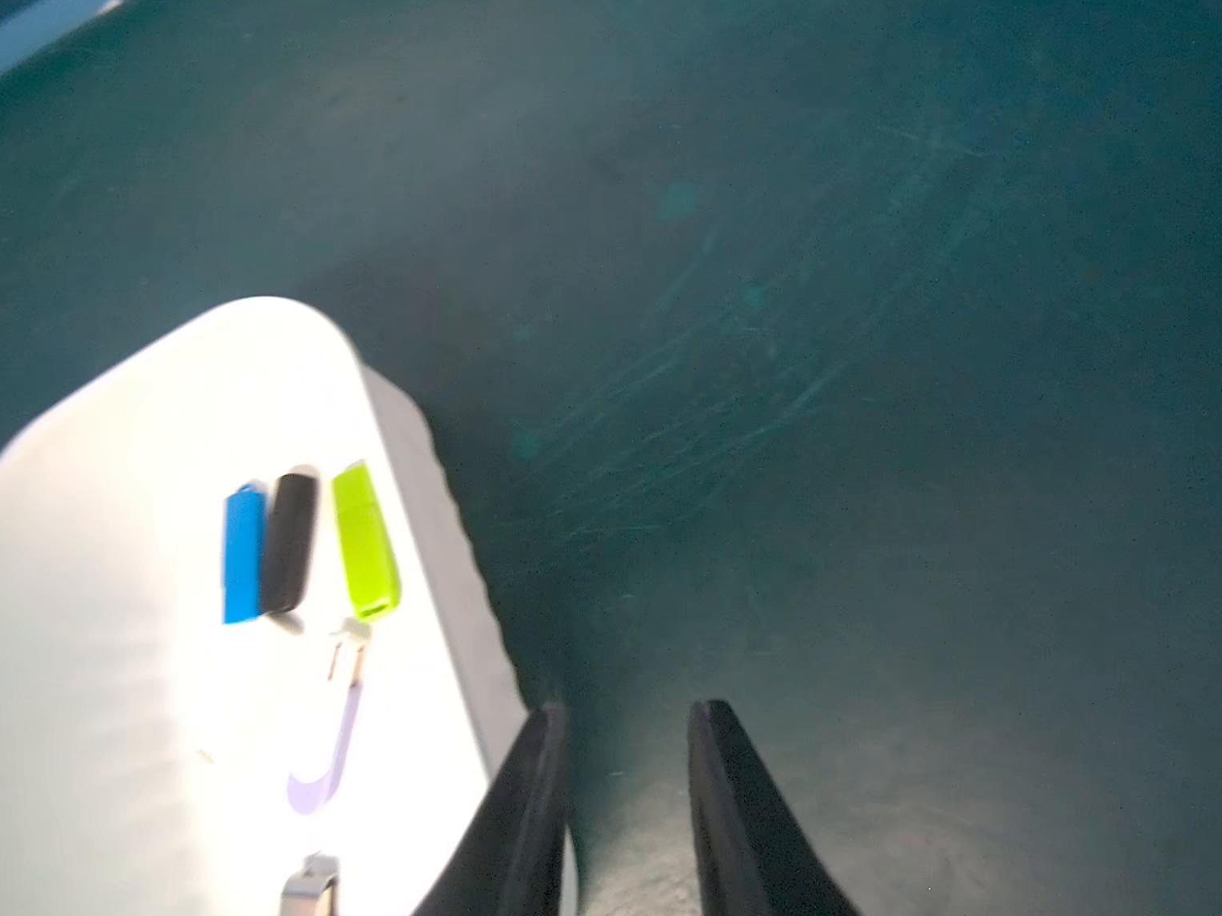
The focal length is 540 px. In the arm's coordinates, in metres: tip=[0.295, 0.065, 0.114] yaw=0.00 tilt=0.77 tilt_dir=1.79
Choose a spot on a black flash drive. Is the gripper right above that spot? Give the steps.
Black flash drive: at (291, 519)
Spot straight below the gripper: (678, 681)
Error right in the image ≈ -0.164 m
Error up in the image ≈ 0.058 m
Image right, in the arm's axes = (cos(yaw), sin(yaw)) = (cos(0.00), sin(0.00)) = (1.000, 0.000)
Image up, in the arm's axes = (-sin(yaw), cos(yaw)) = (0.000, 1.000)
Move = error right × image right + error up × image up = -0.164 × (1.000, 0.000) + 0.058 × (0.000, 1.000) = (-0.164, 0.058) m
Target = tip + move = (0.295, 0.065) + (-0.164, 0.058) = (0.131, 0.123) m
Length of the move = √((-0.164)² + 0.058²) = 0.174 m
Lined up (within 0.02 m)? 0.174 ≥ 0.02, so no
